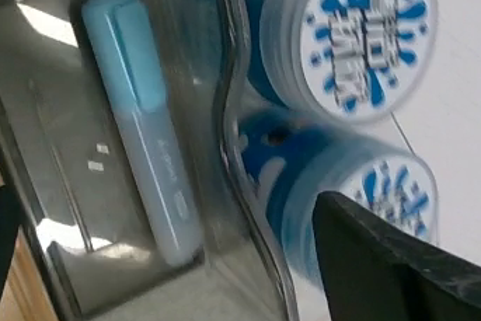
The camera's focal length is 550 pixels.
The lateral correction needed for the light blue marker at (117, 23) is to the left.
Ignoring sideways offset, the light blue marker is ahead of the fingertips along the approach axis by 3.2 in.
